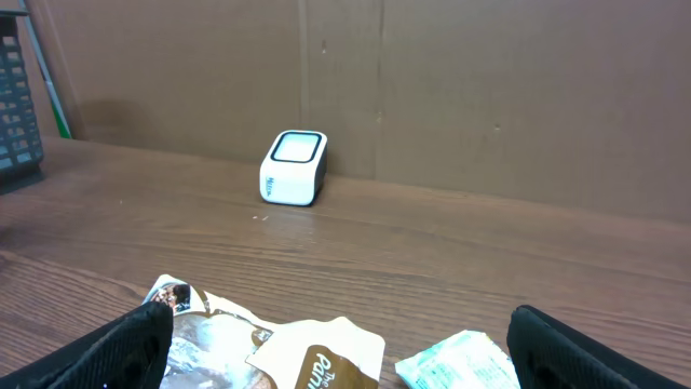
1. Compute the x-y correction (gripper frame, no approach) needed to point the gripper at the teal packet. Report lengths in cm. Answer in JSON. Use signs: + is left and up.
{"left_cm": -9.2, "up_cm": -15.4}
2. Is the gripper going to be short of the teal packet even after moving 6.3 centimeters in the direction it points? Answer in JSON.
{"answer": true}
